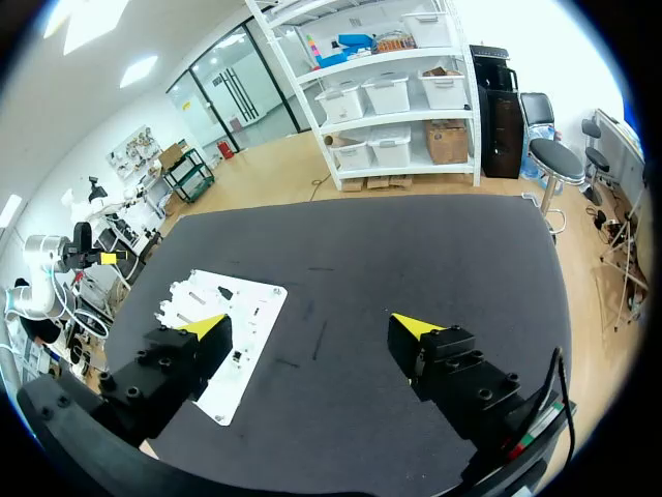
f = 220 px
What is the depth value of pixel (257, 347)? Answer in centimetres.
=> Approx. 30 centimetres.
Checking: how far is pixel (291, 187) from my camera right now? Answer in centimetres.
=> Approx. 198 centimetres.
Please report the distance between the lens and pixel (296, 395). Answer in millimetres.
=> Approx. 239 millimetres.
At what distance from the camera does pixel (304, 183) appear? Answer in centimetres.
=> Approx. 193 centimetres.
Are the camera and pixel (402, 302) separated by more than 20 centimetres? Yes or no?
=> Yes.
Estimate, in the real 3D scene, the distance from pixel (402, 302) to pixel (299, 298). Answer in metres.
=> Approx. 0.16 metres.
